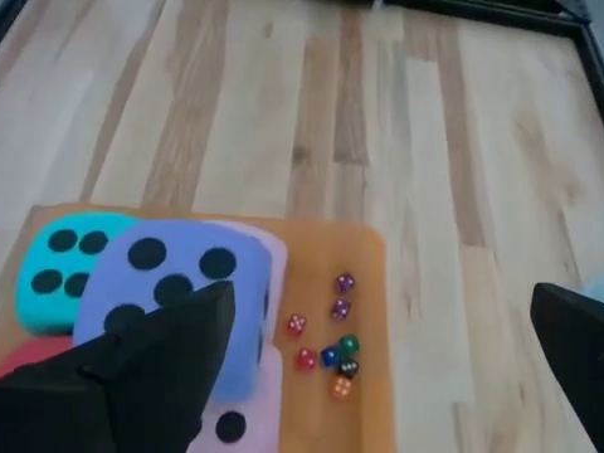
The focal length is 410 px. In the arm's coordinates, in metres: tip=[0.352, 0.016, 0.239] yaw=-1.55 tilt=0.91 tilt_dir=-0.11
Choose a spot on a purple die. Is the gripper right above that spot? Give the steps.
Purple die: at (181, 261)
Going straight down, the gripper lands at: (306, 410)
Offset right in the picture ≈ -0.076 m
Offset up in the picture ≈ 0.045 m
Picture right, in the arm's axes = (cos(yaw), sin(yaw)) = (cos(-1.55), sin(-1.55)) = (0.021, -1.000)
Picture up, in the arm's axes = (-sin(yaw), cos(yaw)) = (1.000, 0.021)
Move = offset right × picture right + offset up × picture up = -0.076 × (0.021, -1.000) + 0.045 × (1.000, 0.021) = (0.043, 0.077) m
Goal = tip + move = (0.352, 0.016) + (0.043, 0.077) = (0.395, 0.093) m
Distance to move = √(0.043² + 0.077²) = 0.088 m
Lined up (within 0.02 m)? 0.088 ≥ 0.02, so no
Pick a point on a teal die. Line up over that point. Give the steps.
Teal die: at (52, 283)
Going straight down, the gripper lands at: (306, 410)
Offset right in the picture ≈ -0.171 m
Offset up in the picture ≈ 0.059 m
Picture right, in the arm's axes = (cos(yaw), sin(yaw)) = (cos(-1.55), sin(-1.55)) = (0.021, -1.000)
Picture up, in the arm's axes = (-sin(yaw), cos(yaw)) = (1.000, 0.021)
Move = offset right × picture right + offset up × picture up = -0.171 × (0.021, -1.000) + 0.059 × (1.000, 0.021) = (0.055, 0.172) m
Goal = tip + move = (0.352, 0.016) + (0.055, 0.172) = (0.407, 0.188) m
Distance to move = √(0.055² + 0.172²) = 0.181 m
Lined up to begin with (within 0.02 m)? 0.181 ≥ 0.02, so no
